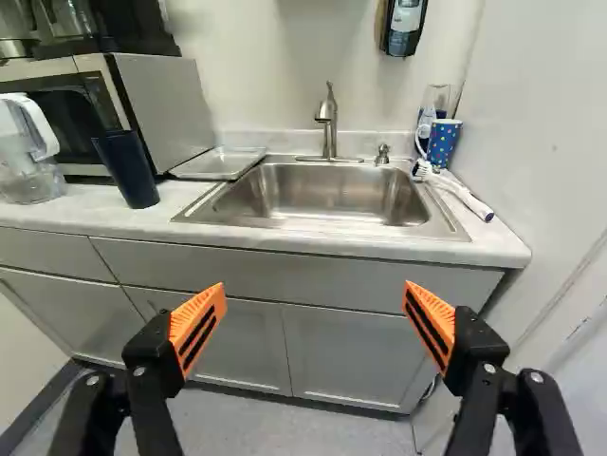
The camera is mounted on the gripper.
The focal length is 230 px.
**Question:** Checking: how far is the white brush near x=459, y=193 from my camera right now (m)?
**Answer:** 0.572

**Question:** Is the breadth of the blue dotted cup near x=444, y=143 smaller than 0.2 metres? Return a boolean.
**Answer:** true

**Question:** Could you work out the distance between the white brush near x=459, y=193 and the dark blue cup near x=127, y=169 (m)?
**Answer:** 0.791

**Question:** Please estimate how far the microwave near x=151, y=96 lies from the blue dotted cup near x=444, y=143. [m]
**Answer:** 0.873

